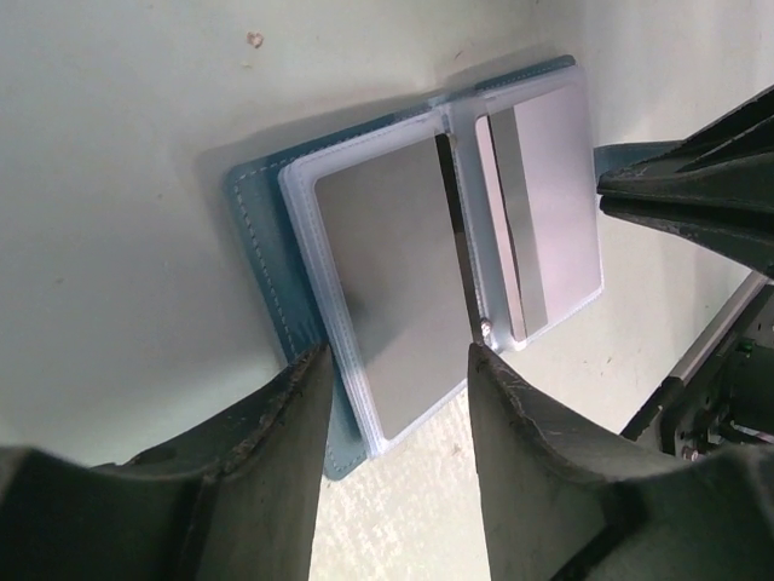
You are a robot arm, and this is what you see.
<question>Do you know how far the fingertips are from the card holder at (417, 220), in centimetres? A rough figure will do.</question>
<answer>4 cm</answer>
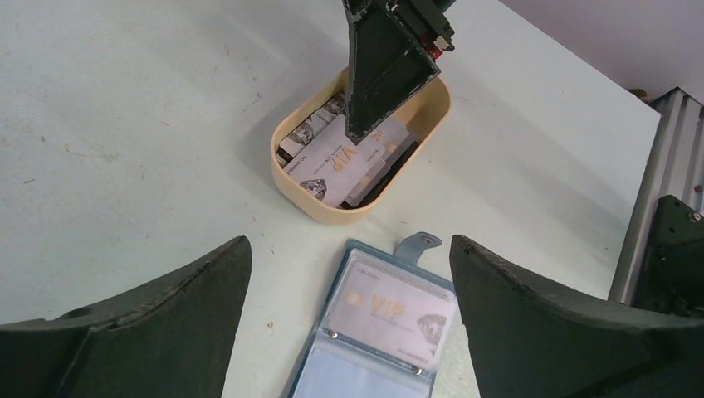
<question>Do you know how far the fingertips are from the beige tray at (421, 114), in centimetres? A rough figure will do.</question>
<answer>25 cm</answer>
